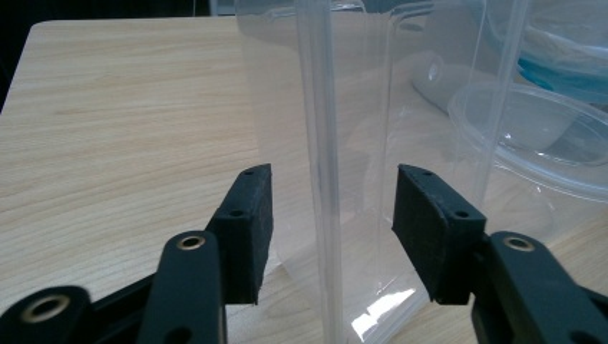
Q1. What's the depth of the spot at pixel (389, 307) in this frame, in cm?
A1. Depth: 16.5 centimeters.

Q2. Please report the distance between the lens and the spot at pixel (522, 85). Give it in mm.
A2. Roughly 254 millimeters.

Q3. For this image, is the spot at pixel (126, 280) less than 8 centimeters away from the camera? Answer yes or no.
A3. no

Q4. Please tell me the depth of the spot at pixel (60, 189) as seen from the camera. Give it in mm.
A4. It's roughly 198 millimeters from the lens.

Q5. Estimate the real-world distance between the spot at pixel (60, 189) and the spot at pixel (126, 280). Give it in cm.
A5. I'd say 8.7 centimeters.

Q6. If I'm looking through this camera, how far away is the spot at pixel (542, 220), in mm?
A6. I'd estimate 226 millimeters.

